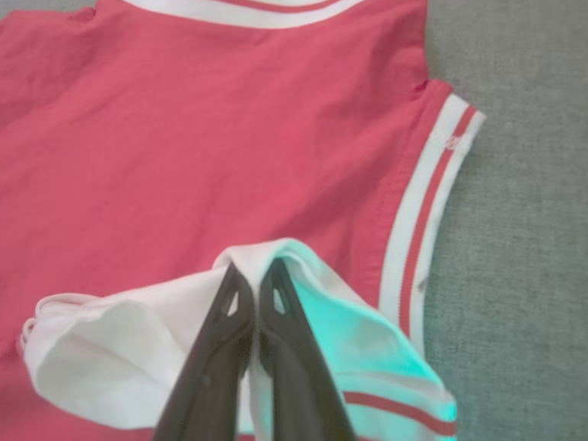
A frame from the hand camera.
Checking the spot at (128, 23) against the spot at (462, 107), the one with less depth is the spot at (462, 107).
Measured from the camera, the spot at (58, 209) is 17.3 cm away.
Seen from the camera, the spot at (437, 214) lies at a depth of 14.8 cm.
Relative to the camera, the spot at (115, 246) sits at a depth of 16.1 cm.
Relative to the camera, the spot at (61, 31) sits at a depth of 20.3 cm.
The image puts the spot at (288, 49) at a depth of 17.8 cm.
